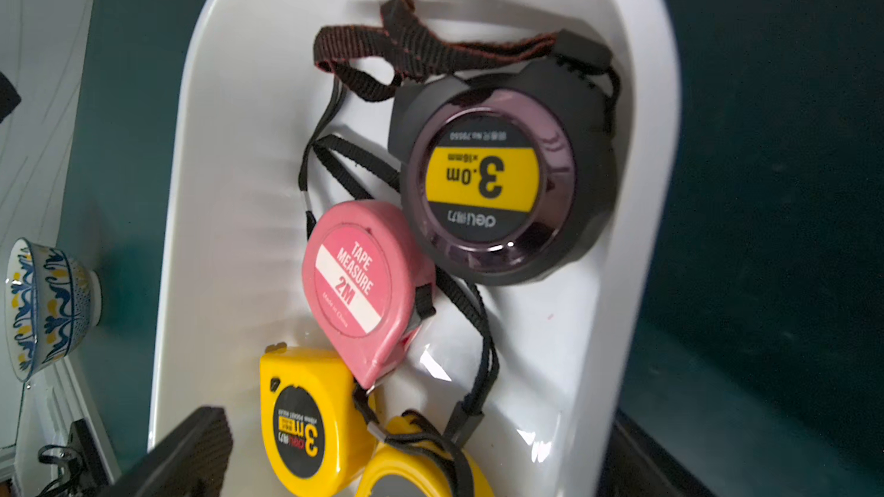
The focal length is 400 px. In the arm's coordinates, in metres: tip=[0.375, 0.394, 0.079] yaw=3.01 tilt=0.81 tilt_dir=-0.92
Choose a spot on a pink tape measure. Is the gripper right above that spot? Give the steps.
Pink tape measure: pixel (366, 269)
Where the gripper would land: (507, 373)
Gap right in the image ≈ -0.043 m
Gap up in the image ≈ 0.034 m
Image right, in the arm's axes = (cos(yaw), sin(yaw)) = (cos(3.01), sin(3.01)) = (-0.991, 0.131)
Image up, in the arm's axes = (-sin(yaw), cos(yaw)) = (-0.131, -0.991)
Move = gap right · image right + gap up · image up = -0.043 · (-0.991, 0.131) + 0.034 · (-0.131, -0.991) = (0.038, -0.039) m
Target = tip + move = (0.375, 0.394) + (0.038, -0.039) = (0.413, 0.355) m
Length of the move = √(0.038² + (-0.039)²) = 0.054 m
Lined up (within 0.02 m)? 0.054 ≥ 0.02, so no
